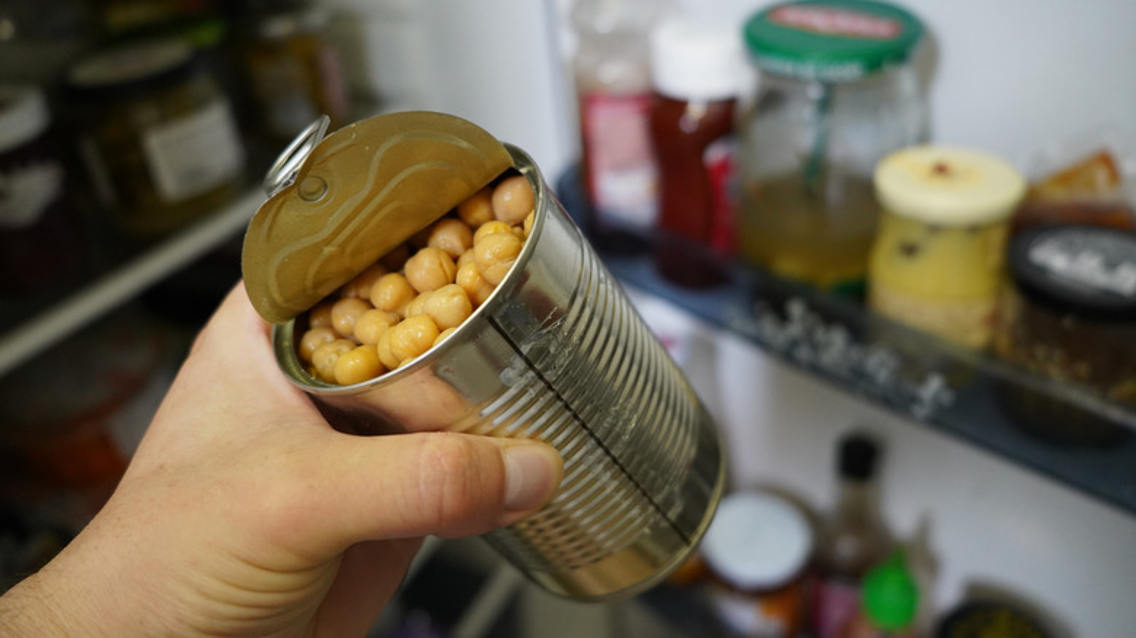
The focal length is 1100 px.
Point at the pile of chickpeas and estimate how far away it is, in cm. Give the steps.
Pixel: (420, 287)
Opposite edges: (309, 372), (530, 200)
Apparent size = sqrt((530 - 309)^2 + (372 - 200)^2) = 280 px
Actual size ≈ 8.0 cm
Depth = focal length * actual size / apparent size = 1100 * 8.0 / 280 = 31.4 cm
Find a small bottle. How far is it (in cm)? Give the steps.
Pixel: (693, 146)
Opposite edges: (693, 21), (693, 286)
Apparent size = 286 - 21 = 265 px
Actual size ≈ 11.8 cm
Depth = focal length * actual size / apparent size = 1100 * 11.8 / 265 = 49.0 cm
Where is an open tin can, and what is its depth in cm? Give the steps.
Pixel: (561, 402)
Opposite edges: (469, 319), (692, 546)
Apparent size = sqrt((692 - 469)^2 + (546 - 319)^2) = 318 px
Actual size ≈ 9.3 cm
Depth = focal length * actual size / apparent size = 1100 * 9.3 / 318 = 32.2 cm
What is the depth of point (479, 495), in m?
0.299
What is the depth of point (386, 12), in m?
0.645
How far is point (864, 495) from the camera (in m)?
0.606
